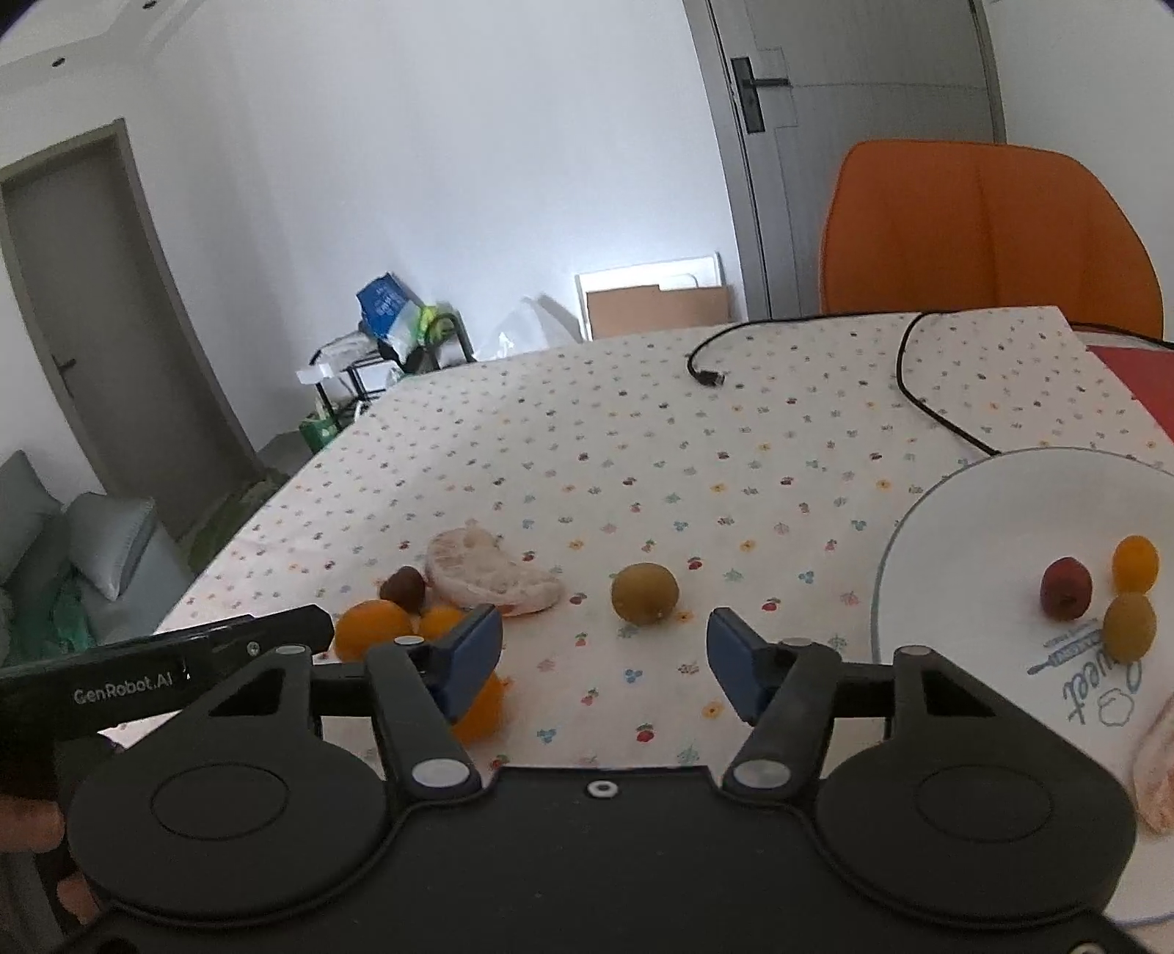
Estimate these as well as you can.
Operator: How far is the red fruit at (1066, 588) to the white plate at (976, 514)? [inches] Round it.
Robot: 2 inches
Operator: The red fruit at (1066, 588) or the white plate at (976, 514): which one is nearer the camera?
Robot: the red fruit
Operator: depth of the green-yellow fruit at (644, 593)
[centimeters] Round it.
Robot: 22 centimeters
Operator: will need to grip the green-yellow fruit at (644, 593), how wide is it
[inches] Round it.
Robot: 1 inch
